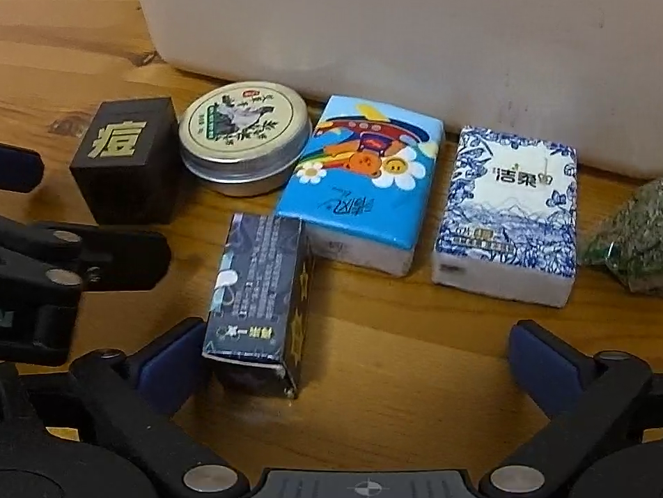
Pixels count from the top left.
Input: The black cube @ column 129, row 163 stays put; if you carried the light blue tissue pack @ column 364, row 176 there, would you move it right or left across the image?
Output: left
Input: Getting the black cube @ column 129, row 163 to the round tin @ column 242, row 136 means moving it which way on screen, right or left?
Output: right
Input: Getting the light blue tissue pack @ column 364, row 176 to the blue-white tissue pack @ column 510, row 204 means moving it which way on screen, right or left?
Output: right
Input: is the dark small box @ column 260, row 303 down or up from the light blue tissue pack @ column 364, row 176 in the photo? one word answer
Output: down
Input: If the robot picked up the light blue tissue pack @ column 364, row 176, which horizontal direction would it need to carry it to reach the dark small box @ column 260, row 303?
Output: left
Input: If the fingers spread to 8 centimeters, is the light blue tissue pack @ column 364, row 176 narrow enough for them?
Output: Yes.
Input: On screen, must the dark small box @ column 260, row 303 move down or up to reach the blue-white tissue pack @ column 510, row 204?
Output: up
